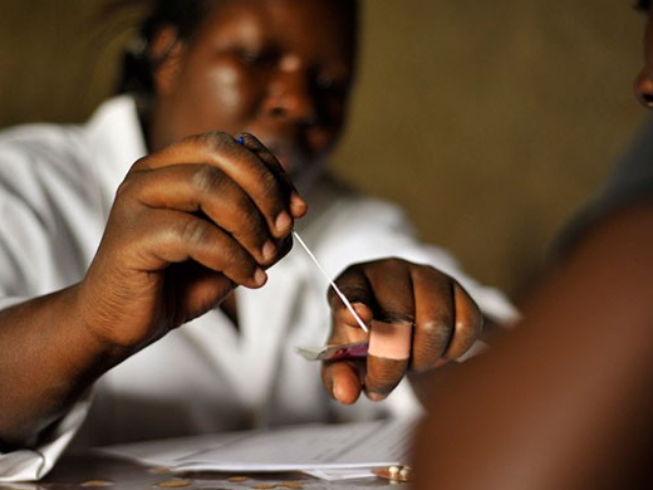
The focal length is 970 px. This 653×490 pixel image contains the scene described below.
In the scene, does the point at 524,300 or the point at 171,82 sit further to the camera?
the point at 171,82

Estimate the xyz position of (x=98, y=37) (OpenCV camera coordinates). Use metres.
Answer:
(-0.44, -0.40, 1.86)

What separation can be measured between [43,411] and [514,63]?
1.73m

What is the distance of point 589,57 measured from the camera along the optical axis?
87.5 inches

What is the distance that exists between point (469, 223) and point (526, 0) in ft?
1.71

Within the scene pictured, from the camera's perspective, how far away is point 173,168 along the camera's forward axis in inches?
23.4

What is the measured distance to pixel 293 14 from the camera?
1.18 m

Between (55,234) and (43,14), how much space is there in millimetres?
869

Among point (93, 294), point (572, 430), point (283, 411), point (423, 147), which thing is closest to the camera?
point (572, 430)

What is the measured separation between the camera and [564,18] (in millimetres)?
2215

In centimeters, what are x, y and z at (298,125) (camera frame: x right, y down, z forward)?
(-3, -15, 118)

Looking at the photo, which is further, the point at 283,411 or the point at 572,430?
the point at 283,411

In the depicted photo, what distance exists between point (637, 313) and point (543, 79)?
6.74ft

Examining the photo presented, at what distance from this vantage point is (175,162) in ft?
1.99

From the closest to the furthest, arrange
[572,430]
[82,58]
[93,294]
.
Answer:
[572,430], [93,294], [82,58]

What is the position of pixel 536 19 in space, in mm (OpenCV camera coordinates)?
(477, -511, 2214)

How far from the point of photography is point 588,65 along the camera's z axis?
222 centimetres

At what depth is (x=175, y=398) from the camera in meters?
1.07

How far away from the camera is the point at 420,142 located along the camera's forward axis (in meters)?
2.22

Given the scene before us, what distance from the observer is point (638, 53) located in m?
2.21

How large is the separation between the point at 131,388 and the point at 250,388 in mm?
150

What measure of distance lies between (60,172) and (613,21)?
4.93 feet

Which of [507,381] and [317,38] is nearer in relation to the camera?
[507,381]
